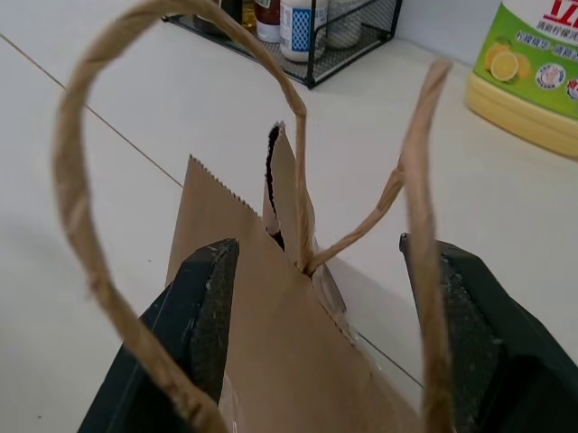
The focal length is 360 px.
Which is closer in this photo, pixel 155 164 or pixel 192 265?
pixel 192 265

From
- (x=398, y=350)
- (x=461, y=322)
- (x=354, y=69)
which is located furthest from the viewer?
(x=354, y=69)

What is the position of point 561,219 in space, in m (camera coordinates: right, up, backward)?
(0.229, -0.004, -0.295)

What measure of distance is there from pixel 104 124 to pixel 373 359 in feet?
1.084

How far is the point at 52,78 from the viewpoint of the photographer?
412 mm

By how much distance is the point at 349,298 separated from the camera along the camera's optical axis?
0.237 m

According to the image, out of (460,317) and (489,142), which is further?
(489,142)

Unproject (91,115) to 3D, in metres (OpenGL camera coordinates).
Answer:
(-0.203, 0.105, -0.368)

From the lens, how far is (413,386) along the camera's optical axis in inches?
8.04

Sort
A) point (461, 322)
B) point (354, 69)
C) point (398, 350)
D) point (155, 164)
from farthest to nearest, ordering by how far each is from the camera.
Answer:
point (354, 69) → point (155, 164) → point (398, 350) → point (461, 322)

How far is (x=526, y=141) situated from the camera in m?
0.366

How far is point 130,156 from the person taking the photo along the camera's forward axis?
1.082 ft

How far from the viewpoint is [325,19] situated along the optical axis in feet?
1.365

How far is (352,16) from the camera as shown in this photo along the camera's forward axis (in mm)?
430

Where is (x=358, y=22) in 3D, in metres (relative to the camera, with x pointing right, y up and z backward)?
(0.091, 0.244, -0.447)

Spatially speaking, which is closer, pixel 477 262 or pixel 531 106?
pixel 477 262

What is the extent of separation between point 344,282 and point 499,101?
268 millimetres

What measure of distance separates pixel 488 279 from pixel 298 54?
0.419 metres

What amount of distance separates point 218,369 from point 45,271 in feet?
0.755

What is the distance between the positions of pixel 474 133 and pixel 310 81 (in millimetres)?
187

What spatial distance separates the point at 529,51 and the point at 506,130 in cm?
7.9

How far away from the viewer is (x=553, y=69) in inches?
12.41

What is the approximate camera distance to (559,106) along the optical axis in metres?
0.326
